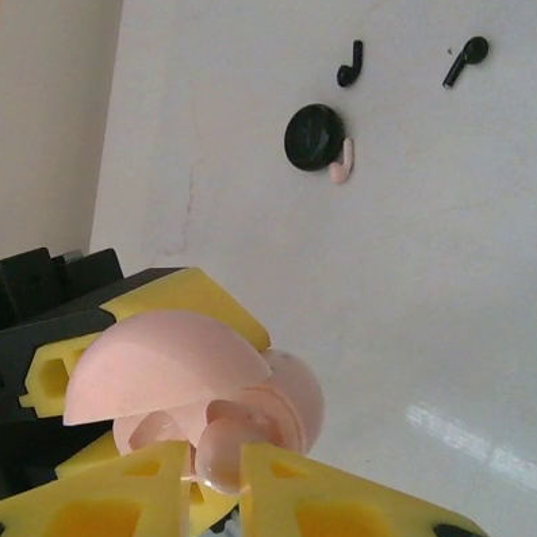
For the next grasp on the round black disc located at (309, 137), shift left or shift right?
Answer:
Right, no doubt.
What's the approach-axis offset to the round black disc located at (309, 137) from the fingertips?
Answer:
About 322mm along the axis.
